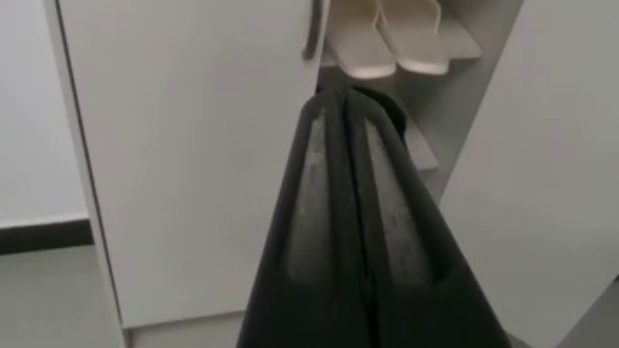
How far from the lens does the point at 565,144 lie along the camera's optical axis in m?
0.77

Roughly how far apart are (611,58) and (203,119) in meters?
0.48

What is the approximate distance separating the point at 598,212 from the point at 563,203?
46 mm

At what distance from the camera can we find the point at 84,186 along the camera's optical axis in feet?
2.19

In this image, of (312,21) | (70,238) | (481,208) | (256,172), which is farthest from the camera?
(70,238)

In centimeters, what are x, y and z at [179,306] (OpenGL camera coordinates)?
(-21.5, -21.6, -94.5)

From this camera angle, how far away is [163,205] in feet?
2.45

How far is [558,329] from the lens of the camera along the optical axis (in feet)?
3.20

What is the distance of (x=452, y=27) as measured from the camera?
0.84 metres

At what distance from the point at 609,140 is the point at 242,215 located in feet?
1.62

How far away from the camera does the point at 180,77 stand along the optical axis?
60.3 centimetres

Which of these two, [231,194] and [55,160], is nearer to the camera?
[231,194]

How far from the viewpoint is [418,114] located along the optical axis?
1.04 m

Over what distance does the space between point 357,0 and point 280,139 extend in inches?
9.04

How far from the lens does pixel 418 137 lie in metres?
1.01

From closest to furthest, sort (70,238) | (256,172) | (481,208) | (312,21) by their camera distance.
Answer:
1. (312,21)
2. (256,172)
3. (481,208)
4. (70,238)

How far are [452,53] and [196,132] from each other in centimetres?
37.5

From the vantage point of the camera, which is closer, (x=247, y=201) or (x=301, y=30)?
(x=301, y=30)

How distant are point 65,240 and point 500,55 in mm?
925

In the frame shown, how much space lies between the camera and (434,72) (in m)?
0.73

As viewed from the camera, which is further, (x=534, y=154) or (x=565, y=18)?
(x=534, y=154)

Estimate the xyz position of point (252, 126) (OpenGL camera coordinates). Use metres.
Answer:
(-0.070, 0.059, -0.688)

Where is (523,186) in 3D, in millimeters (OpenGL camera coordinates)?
(313, -16, -846)
